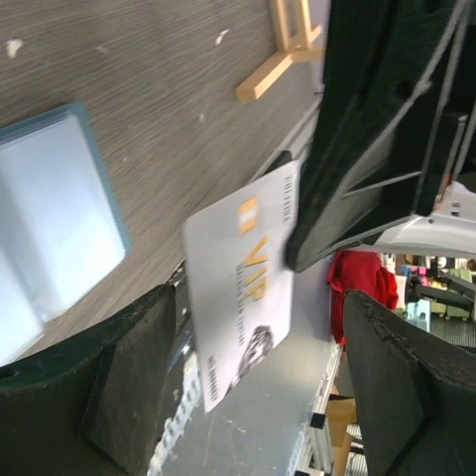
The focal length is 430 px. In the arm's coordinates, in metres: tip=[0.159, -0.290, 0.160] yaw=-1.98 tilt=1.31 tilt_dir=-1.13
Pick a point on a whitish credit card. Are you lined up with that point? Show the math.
Whitish credit card: pixel (239, 277)
Spot straight below the gripper: (245, 291)
Gap right in the image ≈ -0.006 m
Gap up in the image ≈ 0.006 m
Image right, in the arm's axes = (cos(yaw), sin(yaw)) = (cos(-1.98), sin(-1.98)) = (-0.398, -0.917)
Image up, in the arm's axes = (-sin(yaw), cos(yaw)) = (0.917, -0.398)
Move = gap right · image right + gap up · image up = -0.006 · (-0.398, -0.917) + 0.006 · (0.917, -0.398) = (0.008, 0.003) m
Goal = tip + move = (0.159, -0.290) + (0.008, 0.003) = (0.167, -0.287) m
Length of the move = √(0.008² + 0.003²) = 0.009 m
Lined up (within 0.02 m)? 0.009 < 0.02, so yes
